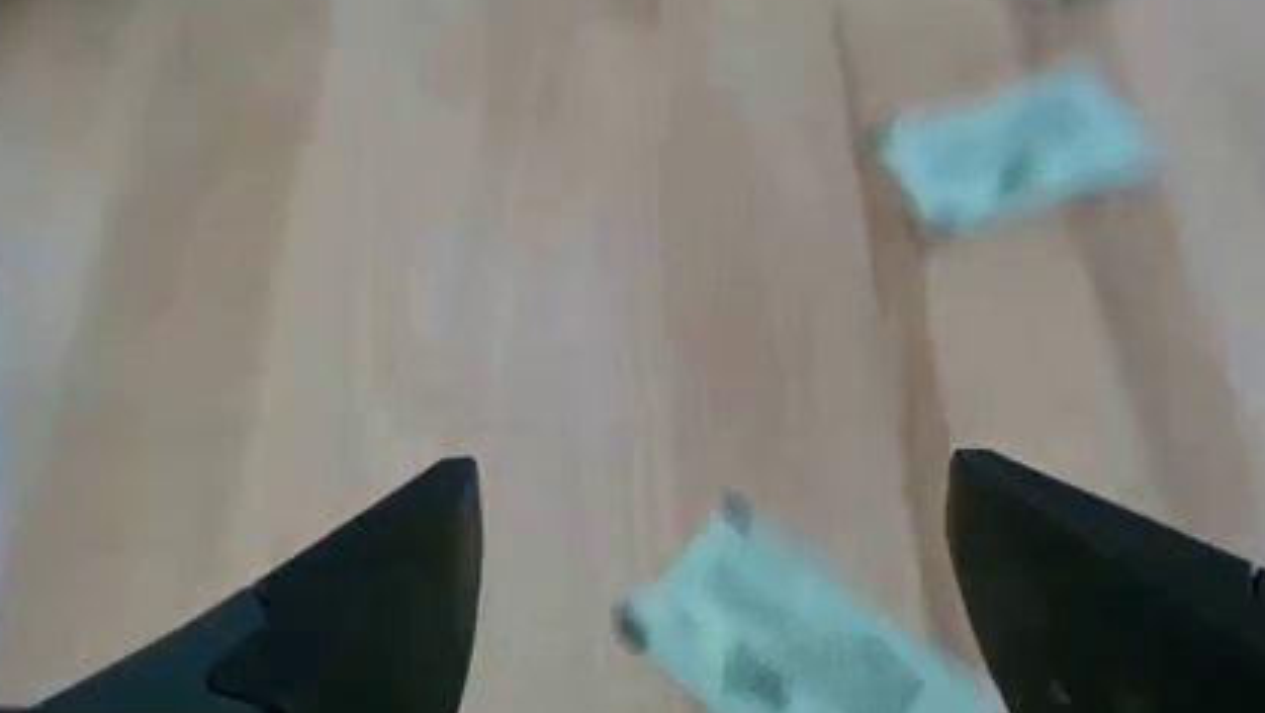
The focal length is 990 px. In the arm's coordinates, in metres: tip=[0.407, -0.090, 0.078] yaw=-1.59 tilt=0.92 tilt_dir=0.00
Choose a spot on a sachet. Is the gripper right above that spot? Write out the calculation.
Sachet: at (808, 672)
Going straight down, the gripper lands at: (686, 667)
Gap right in the image ≈ 0.022 m
Gap up in the image ≈ -0.002 m
Image right, in the arm's axes = (cos(yaw), sin(yaw)) = (cos(-1.59), sin(-1.59)) = (-0.019, -1.000)
Image up, in the arm's axes = (-sin(yaw), cos(yaw)) = (1.000, -0.019)
Move = gap right × image right + gap up × image up = 0.022 × (-0.019, -1.000) + (-0.002) × (1.000, -0.019) = (-0.002, -0.022) m
Goal = tip + move = (0.407, -0.090) + (-0.002, -0.022) = (0.405, -0.112) m
Length of the move = √((-0.002)² + (-0.022)²) = 0.022 m
Lined up (within 0.02 m)? 0.022 ≥ 0.02, so no
